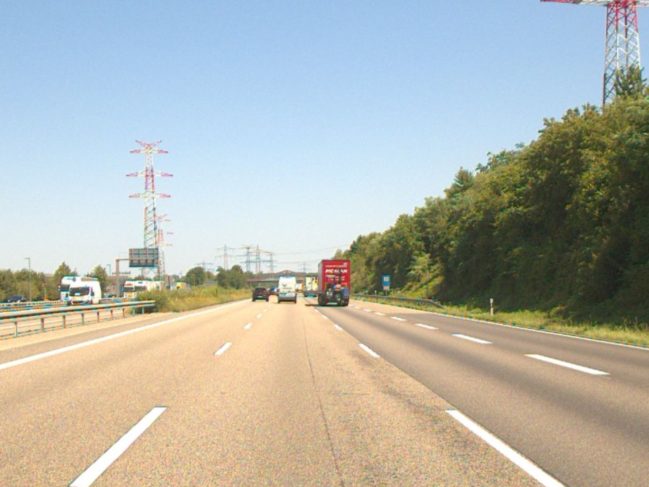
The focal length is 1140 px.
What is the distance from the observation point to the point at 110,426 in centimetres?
1290

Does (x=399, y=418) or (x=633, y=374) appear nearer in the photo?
(x=399, y=418)

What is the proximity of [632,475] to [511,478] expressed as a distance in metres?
1.10

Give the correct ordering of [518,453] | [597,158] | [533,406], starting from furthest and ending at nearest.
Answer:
[597,158]
[533,406]
[518,453]

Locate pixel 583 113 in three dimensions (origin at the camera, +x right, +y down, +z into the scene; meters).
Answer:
(14.97, -7.13, 66.35)

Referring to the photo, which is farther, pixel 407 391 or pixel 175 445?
pixel 407 391

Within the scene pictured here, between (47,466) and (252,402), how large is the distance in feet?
20.2

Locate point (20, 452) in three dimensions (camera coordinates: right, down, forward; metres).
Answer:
(-2.91, 1.91, 10.81)

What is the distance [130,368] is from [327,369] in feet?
12.8

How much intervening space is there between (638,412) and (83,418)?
705 cm

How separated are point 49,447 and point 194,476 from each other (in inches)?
87.5

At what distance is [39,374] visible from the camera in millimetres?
20555

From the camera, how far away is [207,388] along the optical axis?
58.8 ft

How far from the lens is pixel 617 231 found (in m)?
51.1

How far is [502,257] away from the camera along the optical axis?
2983 inches

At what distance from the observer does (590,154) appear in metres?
60.1

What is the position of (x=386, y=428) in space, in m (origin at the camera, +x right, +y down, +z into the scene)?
(0.70, 2.01, 12.97)

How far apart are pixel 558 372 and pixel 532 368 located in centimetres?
137

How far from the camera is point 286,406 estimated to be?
1531 centimetres

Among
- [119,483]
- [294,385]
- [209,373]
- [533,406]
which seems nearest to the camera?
[119,483]

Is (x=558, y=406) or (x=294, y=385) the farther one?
(x=294, y=385)

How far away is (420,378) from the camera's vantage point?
66.1 ft

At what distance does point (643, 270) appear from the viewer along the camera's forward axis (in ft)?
153
